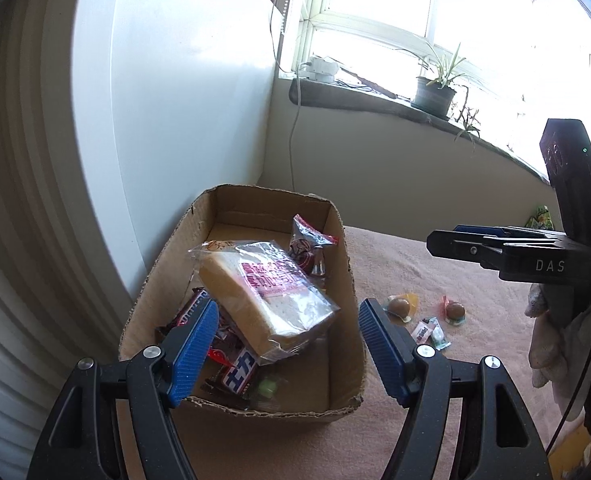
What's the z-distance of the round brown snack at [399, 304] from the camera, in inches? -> Roughly 10 in.
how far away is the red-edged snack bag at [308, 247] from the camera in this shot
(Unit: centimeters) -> 26 cm.
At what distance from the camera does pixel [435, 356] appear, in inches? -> The camera is 3 in from pixel [435, 356].
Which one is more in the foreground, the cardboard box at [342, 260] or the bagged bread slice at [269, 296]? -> Closer: the bagged bread slice
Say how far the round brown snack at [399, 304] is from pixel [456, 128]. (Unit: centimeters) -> The distance is about 68 cm.
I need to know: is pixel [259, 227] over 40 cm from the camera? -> No
